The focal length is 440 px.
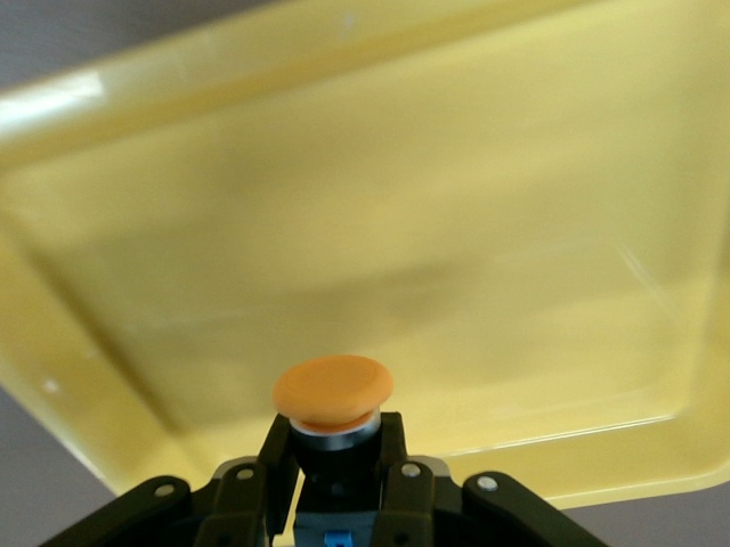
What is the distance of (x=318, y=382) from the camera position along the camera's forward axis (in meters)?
0.139

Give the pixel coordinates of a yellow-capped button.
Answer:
[333,393]

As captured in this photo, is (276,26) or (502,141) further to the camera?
(502,141)

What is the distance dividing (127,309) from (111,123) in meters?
0.090

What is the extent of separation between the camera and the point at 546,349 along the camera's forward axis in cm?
21.5

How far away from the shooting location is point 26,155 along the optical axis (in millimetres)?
163

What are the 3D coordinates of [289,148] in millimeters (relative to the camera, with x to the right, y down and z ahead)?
(-29, -47, 163)

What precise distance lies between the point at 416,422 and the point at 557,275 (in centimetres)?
11.3

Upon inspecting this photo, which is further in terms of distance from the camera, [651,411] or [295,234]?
[651,411]

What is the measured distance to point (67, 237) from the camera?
0.184 m

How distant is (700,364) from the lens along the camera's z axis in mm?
215

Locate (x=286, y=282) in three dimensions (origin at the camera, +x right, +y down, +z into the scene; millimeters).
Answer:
(-36, 3, 195)

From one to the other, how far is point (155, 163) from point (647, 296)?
21.5cm

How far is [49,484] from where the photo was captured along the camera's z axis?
0.928 feet

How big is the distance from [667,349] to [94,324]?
0.913 ft

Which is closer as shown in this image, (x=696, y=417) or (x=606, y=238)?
(x=606, y=238)

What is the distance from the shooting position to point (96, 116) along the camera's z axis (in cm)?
14.5

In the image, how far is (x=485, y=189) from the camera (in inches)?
6.72
